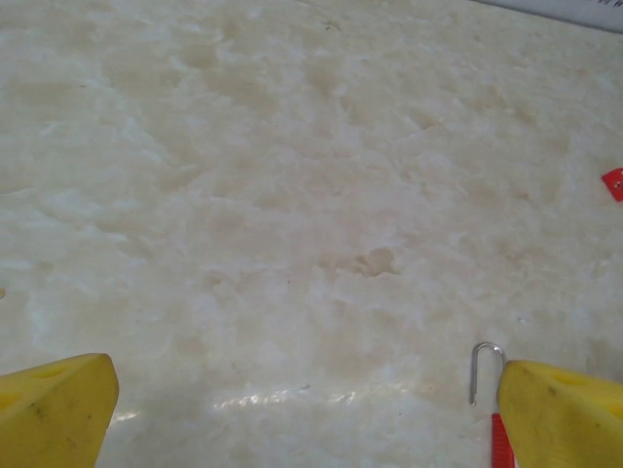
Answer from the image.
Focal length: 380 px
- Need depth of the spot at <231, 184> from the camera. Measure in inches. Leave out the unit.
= 13.6
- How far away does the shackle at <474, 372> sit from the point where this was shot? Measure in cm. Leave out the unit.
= 33.6
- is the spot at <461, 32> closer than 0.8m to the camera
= Yes
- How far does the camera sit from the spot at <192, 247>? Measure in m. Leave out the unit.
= 0.314
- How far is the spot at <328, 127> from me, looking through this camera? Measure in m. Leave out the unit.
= 0.403
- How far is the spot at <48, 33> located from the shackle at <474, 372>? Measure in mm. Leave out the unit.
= 503
